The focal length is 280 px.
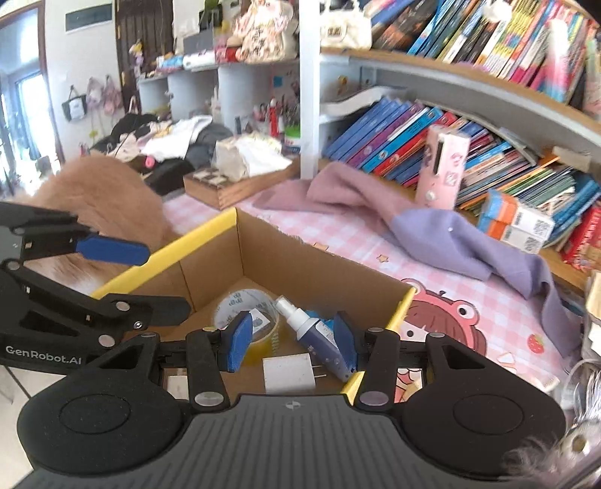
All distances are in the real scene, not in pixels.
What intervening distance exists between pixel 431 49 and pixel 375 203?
338 millimetres

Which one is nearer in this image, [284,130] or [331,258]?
[331,258]

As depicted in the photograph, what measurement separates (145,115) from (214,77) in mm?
396

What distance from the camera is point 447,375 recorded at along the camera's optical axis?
0.060 metres

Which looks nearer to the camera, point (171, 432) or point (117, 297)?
point (171, 432)

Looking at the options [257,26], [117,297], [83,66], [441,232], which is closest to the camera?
[117,297]

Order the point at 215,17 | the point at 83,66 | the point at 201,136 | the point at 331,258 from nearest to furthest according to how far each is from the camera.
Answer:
the point at 331,258, the point at 201,136, the point at 215,17, the point at 83,66

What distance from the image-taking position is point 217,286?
1.229ft

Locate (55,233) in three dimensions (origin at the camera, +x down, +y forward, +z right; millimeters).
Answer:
(-10, 129, -146)

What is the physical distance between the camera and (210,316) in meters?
0.357

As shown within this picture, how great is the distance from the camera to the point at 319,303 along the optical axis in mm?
327

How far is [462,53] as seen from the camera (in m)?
0.351

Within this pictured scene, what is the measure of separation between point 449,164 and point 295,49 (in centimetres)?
43.9

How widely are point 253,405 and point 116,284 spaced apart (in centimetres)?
25.3

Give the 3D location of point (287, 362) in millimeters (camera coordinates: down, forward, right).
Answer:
(116, 275, -3)

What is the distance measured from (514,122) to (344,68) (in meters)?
0.447

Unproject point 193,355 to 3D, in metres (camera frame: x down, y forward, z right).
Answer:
(0.031, 0.075, -0.028)

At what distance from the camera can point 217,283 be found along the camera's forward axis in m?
0.372

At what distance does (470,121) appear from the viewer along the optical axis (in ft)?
1.386

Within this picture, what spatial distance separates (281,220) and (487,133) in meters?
0.446

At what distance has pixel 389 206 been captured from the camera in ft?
1.486

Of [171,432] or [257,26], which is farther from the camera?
[257,26]

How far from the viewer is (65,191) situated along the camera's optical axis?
27.9 cm
